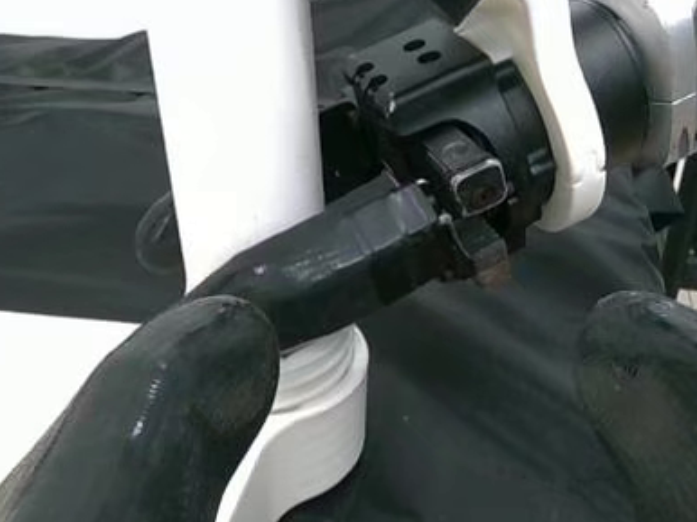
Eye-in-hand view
Out of the spot at column 627, row 419 and the spot at column 685, row 138, which one is the farther away?
The spot at column 685, row 138

Less than 10 cm from the camera: is that where the spot at column 295, row 149 is? Reply YES or NO.
NO

From this vantage point, how far off is the spot at column 432, row 374?
28.6 cm

What's the camera depth reading for the spot at column 533, row 78?
16.4 cm

how far apart the spot at column 295, row 149 and the spot at column 546, row 64
6.1 cm

